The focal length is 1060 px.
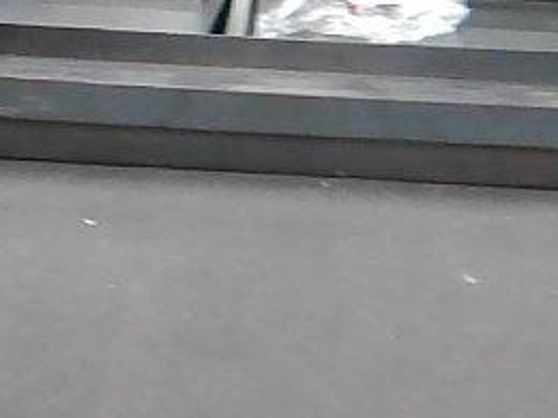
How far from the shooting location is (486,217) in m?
0.88

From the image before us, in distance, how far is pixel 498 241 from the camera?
84.6 centimetres

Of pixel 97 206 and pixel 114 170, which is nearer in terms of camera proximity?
pixel 97 206

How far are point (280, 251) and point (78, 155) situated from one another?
234 millimetres

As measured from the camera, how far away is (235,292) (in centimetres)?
75.7

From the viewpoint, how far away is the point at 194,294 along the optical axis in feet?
2.47

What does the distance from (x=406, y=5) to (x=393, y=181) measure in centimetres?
71.6

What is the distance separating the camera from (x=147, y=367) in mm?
670

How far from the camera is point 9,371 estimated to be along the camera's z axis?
659 mm

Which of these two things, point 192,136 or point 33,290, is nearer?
point 33,290

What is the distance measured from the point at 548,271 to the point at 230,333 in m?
0.26

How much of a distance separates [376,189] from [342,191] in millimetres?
31

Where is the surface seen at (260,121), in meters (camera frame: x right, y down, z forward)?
(-0.016, -0.075, 0.915)

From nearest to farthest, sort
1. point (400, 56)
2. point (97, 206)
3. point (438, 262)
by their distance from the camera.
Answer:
1. point (438, 262)
2. point (97, 206)
3. point (400, 56)

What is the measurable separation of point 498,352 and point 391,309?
0.274 feet

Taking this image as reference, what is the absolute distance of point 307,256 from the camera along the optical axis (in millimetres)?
809

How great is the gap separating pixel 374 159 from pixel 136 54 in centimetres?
37.0

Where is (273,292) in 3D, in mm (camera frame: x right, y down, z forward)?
(-4, 61, 760)

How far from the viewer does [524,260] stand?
820 millimetres

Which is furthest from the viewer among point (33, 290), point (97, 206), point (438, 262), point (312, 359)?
point (97, 206)

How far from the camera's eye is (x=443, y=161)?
3.041ft

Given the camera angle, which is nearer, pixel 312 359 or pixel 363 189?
pixel 312 359

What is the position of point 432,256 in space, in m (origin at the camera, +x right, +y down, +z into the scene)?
(0.119, 0.037, 0.817)
